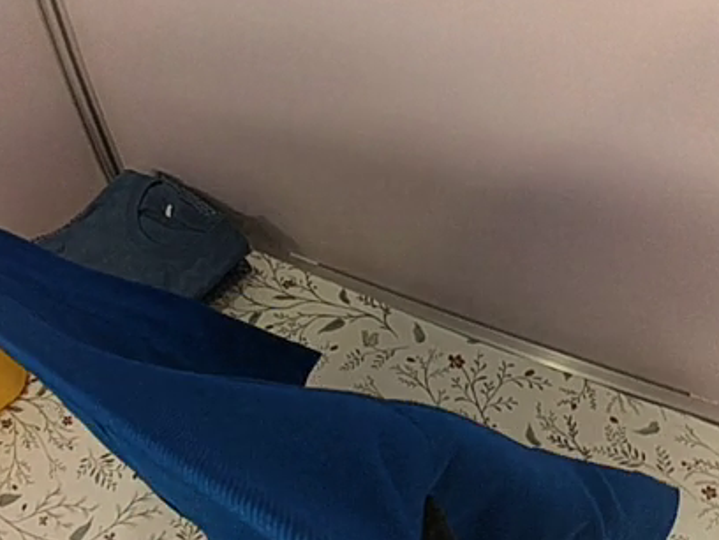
Input: Give me the depth of the spot at column 23, row 410.
Output: 25.6 inches
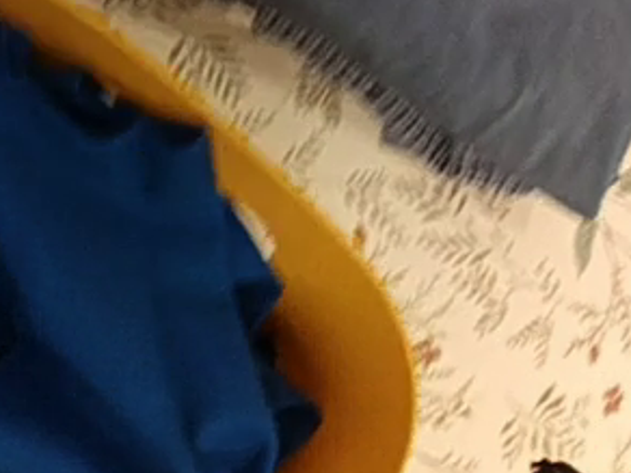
Input: Give me the depth of the spot at column 145, row 193.
Output: 7.8 inches
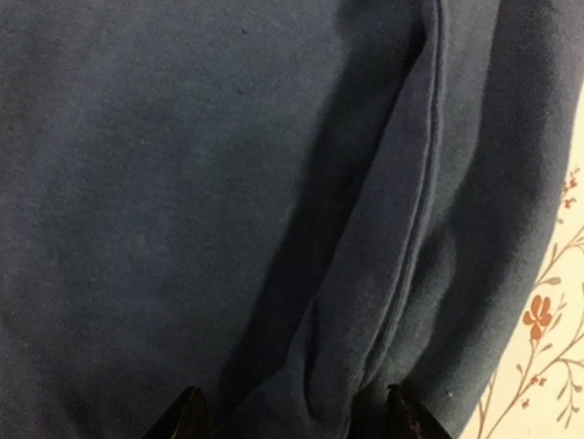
Input: Give me the depth of the spot at column 328, row 177.
Output: 4.3 inches
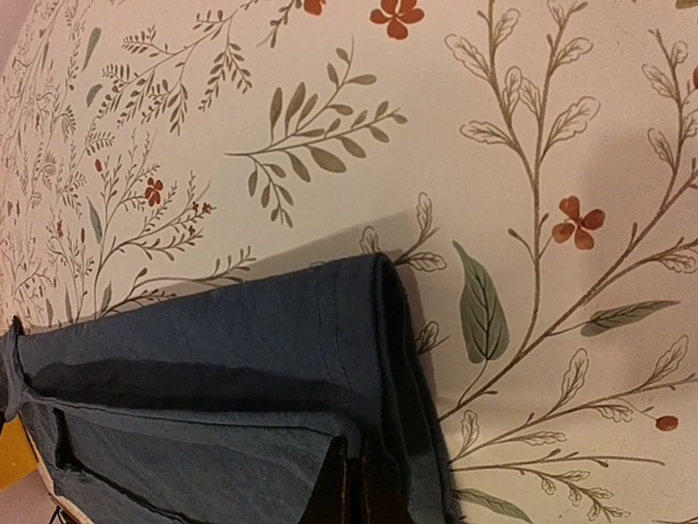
Input: Give me the depth of the spot at column 359, row 357.
Output: 4.3 inches
